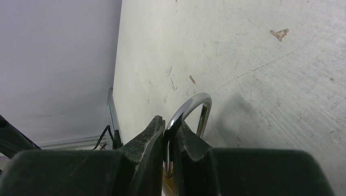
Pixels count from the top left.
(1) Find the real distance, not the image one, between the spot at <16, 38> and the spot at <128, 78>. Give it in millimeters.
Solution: It comes to 331 mm.
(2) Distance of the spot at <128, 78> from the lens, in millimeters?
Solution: I'd say 424 mm.
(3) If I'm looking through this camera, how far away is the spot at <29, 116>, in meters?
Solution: That's 0.630 m.
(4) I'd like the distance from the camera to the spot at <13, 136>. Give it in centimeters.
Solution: Maybe 17.3 cm.
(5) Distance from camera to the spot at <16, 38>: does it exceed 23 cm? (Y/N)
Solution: Y
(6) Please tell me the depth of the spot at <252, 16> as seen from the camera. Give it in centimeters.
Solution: I'd estimate 11.5 cm.
